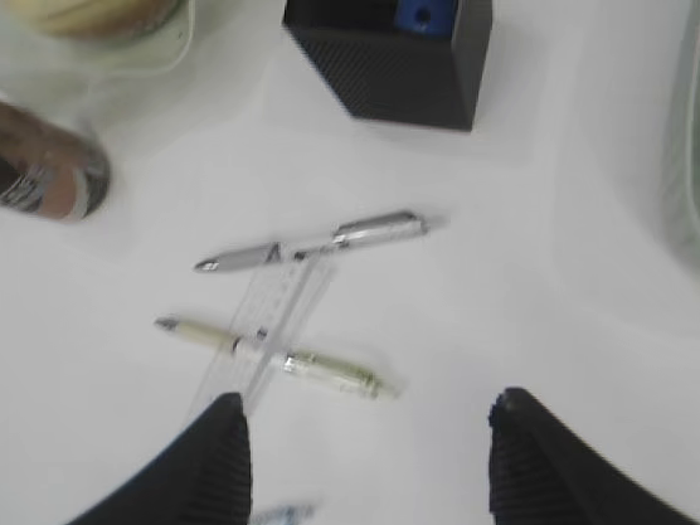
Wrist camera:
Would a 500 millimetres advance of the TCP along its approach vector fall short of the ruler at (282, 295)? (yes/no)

No.

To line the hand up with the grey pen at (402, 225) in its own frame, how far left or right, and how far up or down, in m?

Right 0.024 metres / down 0.042 metres.

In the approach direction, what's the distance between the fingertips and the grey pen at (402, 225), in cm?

22.5 centimetres.

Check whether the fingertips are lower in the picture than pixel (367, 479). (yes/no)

No.

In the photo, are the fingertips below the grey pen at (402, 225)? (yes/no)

Yes.

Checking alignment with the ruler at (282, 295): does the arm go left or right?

Left.

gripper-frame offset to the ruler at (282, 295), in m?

Left 0.045 metres / down 0.084 metres / forward 0.224 metres.

